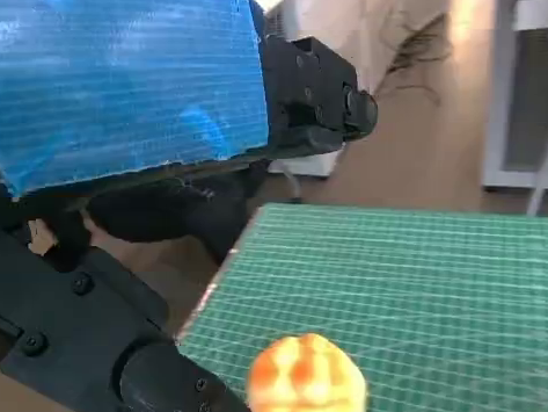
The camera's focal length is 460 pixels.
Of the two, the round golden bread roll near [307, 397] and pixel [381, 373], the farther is pixel [381, 373].
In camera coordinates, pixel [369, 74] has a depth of 214.7 centimetres.
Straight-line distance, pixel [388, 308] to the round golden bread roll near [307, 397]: 12.4 centimetres.
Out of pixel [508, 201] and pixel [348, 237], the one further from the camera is pixel [508, 201].
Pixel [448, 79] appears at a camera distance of 227.9 centimetres.
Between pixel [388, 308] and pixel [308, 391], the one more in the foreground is pixel [308, 391].
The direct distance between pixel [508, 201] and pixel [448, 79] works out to 101.6 centimetres.
